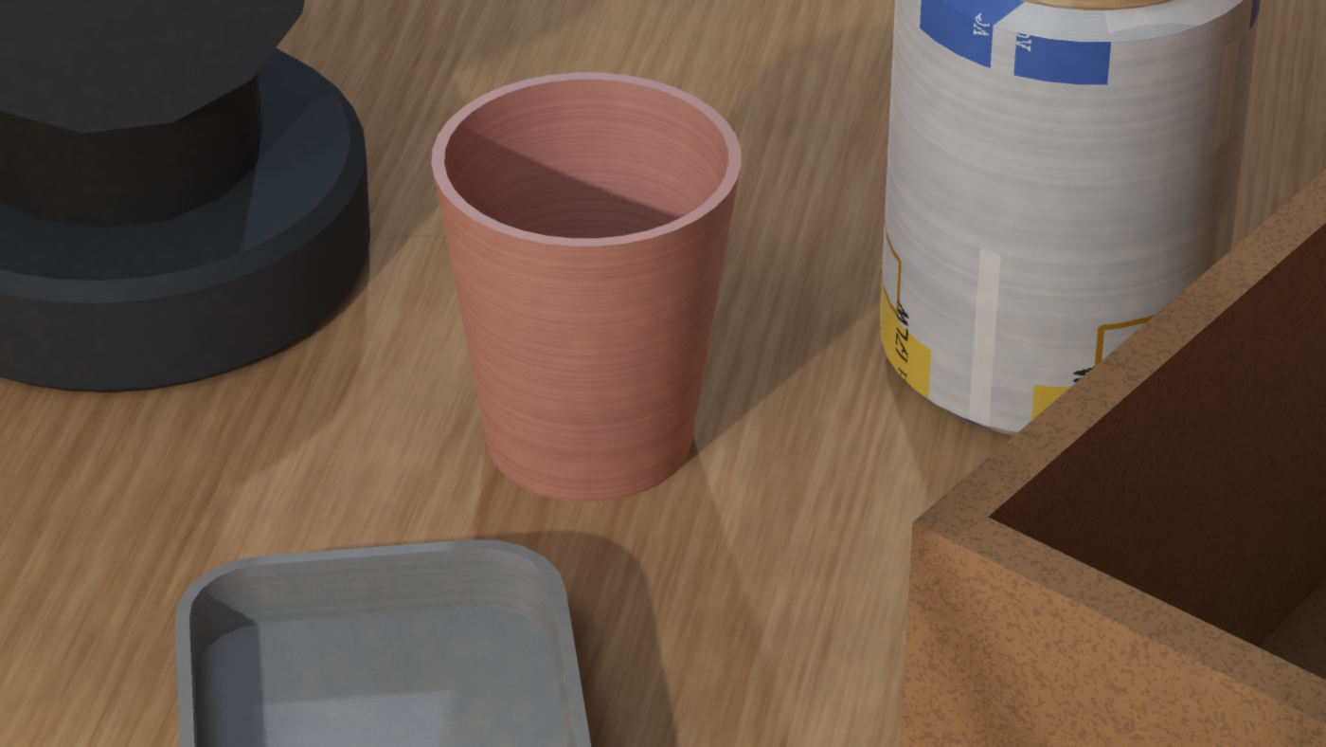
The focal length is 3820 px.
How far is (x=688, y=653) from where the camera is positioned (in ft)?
2.92

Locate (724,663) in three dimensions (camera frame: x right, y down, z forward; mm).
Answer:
(14, 67, 888)

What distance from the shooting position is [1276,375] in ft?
2.73

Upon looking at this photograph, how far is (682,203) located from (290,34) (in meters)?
0.21

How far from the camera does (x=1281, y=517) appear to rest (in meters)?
0.87

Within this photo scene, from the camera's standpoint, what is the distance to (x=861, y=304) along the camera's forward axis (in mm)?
1000

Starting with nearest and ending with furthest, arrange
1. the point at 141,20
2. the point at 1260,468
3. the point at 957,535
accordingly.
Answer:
1. the point at 957,535
2. the point at 1260,468
3. the point at 141,20

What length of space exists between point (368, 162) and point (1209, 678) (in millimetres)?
405

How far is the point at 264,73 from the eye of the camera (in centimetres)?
102.3

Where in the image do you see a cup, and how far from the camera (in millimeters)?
(587, 309), 889 millimeters

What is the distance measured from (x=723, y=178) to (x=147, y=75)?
0.465ft

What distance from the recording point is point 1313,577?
35.46 inches

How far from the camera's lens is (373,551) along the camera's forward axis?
0.89 metres

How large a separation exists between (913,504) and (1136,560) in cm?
13.1

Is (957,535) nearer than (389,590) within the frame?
Yes

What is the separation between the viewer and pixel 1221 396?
31.99 inches

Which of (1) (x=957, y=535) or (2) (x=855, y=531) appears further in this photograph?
(2) (x=855, y=531)

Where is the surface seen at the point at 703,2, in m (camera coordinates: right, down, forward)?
(0.012, -0.109, 1.119)
